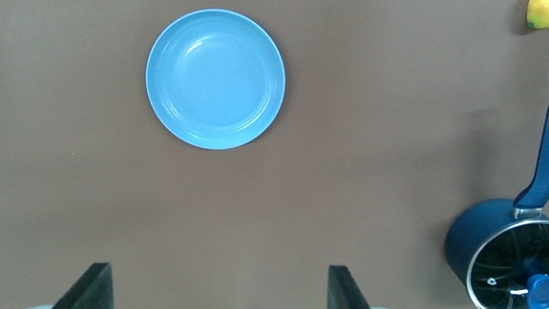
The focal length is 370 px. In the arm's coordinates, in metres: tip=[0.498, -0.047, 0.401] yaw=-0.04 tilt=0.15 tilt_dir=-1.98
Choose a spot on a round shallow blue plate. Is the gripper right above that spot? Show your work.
Round shallow blue plate: at (214, 78)
Spot straight below the gripper: (252, 112)
Gap right in the picture ≈ -0.056 m
Gap up in the picture ≈ 0.052 m
Picture right, in the arm's axes = (cos(yaw), sin(yaw)) = (cos(-0.04), sin(-0.04)) = (0.999, -0.040)
Picture up, in the arm's axes = (-sin(yaw), cos(yaw)) = (0.040, 0.999)
Move = gap right × picture right + gap up × picture up = -0.056 × (0.999, -0.040) + 0.052 × (0.040, 0.999) = (-0.054, 0.054) m
Target = tip + move = (0.498, -0.047) + (-0.054, 0.054) = (0.444, 0.007) m
Length of the move = √((-0.054)² + 0.054²) = 0.076 m
Lined up (within 0.02 m)? 0.076 ≥ 0.02, so no
